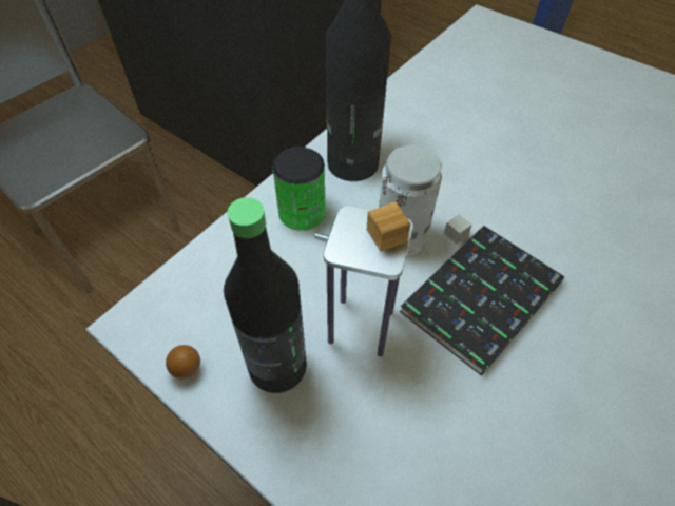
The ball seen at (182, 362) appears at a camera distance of 0.62 m.
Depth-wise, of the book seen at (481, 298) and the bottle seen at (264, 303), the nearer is the bottle.
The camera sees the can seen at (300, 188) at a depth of 0.72 m.
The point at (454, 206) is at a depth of 0.83 m.
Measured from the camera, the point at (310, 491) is 0.58 m away.
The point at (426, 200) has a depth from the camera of 0.67 m.
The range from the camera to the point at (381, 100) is 0.75 m.
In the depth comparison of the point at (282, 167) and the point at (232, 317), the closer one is the point at (232, 317).
